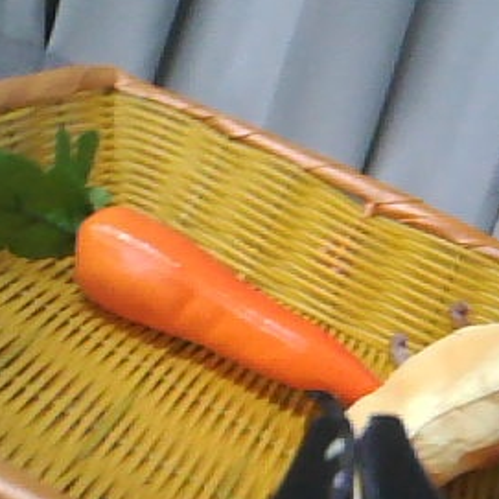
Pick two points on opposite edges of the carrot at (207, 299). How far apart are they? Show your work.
True size ≈ 12.9 cm
Edge pixels: (75, 239), (376, 377)
Size in pixels = √((376 − 75)² + (377 − 239)²) = 331 px
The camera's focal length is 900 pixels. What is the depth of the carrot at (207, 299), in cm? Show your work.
Depth = focal length × true size ÷ size in pixels = 900 × 12.9 ÷ 331 = 35.1 cm
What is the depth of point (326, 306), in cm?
42.7
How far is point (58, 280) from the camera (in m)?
0.369
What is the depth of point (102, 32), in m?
0.631
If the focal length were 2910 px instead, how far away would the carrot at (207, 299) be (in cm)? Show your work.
Depth = focal length × true size ÷ size in pixels = 2910 × 12.9 ÷ 331 = 113.4 cm
